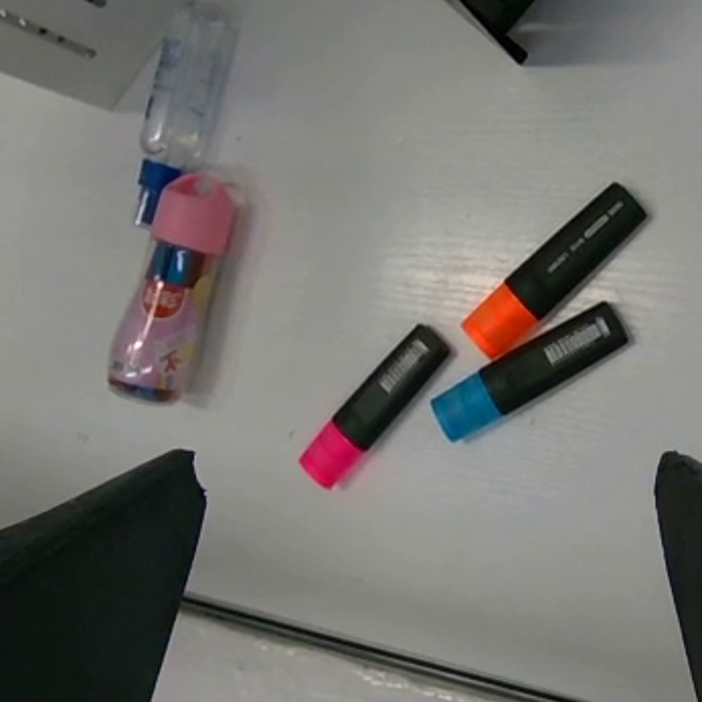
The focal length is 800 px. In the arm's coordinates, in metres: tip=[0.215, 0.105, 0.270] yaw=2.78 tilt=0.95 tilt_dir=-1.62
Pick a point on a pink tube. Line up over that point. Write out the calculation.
Pink tube: at (170, 294)
Going straight down, the gripper lands at: (657, 415)
Gap right in the picture ≈ -0.261 m
Gap up in the picture ≈ 0.064 m
Picture right, in the arm's axes = (cos(yaw), sin(yaw)) = (cos(2.78), sin(2.78)) = (-0.935, 0.354)
Picture up, in the arm's axes = (-sin(yaw), cos(yaw)) = (-0.354, -0.935)
Move = gap right × picture right + gap up × picture up = -0.261 × (-0.935, 0.354) + 0.064 × (-0.354, -0.935) = (0.221, -0.152) m
New position = tip + move = (0.215, 0.105) + (0.221, -0.152) = (0.436, -0.047) m
Distance to move = √(0.221² + (-0.152)²) = 0.268 m
Lined up to begin with (within 0.02 m)? 0.268 ≥ 0.02, so no
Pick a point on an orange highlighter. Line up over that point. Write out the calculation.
Orange highlighter: at (551, 270)
Going straight down, the gripper lands at: (657, 415)
Gap right in the picture ≈ -0.048 m
Gap up in the picture ≈ 0.070 m
Picture right, in the arm's axes = (cos(yaw), sin(yaw)) = (cos(2.78), sin(2.78)) = (-0.935, 0.354)
Picture up, in the arm's axes = (-sin(yaw), cos(yaw)) = (-0.354, -0.935)
Move = gap right × picture right + gap up × picture up = -0.048 × (-0.935, 0.354) + 0.070 × (-0.354, -0.935) = (0.020, -0.082) m
New position = tip + move = (0.215, 0.105) + (0.020, -0.082) = (0.235, 0.023) m
Distance to move = √(0.020² + (-0.082)²) = 0.084 m
Lined up to begin with (within 0.02 m)? 0.084 ≥ 0.02, so no
